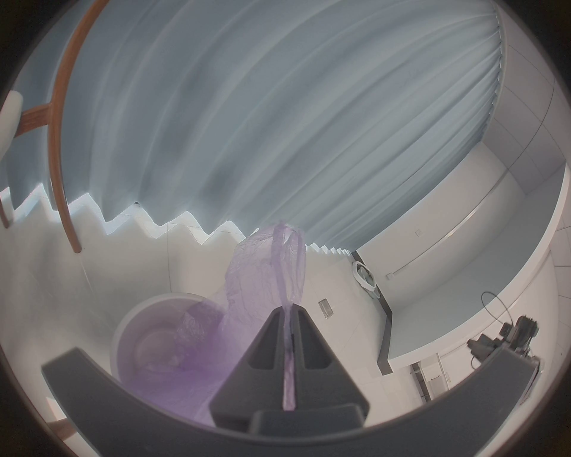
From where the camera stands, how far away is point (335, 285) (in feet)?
3.957

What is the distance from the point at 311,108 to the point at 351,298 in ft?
4.697

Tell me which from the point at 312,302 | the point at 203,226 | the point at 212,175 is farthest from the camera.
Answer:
the point at 312,302

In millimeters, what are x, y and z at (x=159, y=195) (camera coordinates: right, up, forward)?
(-390, 103, 389)

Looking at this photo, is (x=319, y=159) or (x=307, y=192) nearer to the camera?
(x=319, y=159)

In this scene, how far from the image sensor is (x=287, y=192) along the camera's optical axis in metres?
0.633

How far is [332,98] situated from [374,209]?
0.989m

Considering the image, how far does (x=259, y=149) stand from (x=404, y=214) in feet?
6.898

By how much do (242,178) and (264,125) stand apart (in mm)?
177

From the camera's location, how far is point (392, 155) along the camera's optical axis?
0.657m

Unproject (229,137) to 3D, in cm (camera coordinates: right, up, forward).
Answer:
(-16.5, 27.1, 40.0)

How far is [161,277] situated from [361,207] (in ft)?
3.745

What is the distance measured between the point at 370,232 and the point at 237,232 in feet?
4.937

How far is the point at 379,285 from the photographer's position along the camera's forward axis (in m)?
1.866

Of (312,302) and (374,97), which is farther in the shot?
(312,302)

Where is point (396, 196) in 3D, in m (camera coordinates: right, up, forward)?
(0.897, 0.264, 1.067)

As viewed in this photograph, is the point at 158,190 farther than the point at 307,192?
No

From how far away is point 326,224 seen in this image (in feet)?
3.362

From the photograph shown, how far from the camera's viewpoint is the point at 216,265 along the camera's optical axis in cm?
58.0

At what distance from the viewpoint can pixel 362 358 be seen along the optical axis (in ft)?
2.671

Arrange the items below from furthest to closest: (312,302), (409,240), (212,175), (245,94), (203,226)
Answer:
(409,240) > (312,302) > (203,226) > (212,175) > (245,94)

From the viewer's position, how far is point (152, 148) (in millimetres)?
312

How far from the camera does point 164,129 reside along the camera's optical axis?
0.288 m
